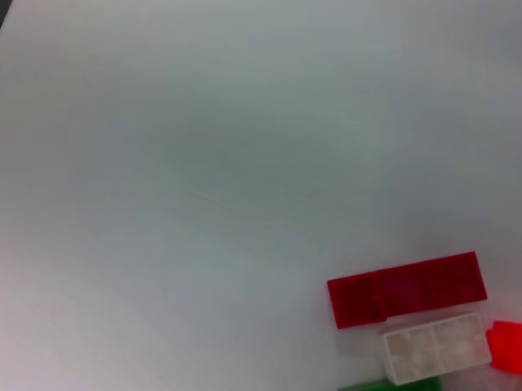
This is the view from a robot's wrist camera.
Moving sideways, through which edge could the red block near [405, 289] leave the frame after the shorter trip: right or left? right
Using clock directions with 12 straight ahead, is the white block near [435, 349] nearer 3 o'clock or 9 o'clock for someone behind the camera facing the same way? 3 o'clock
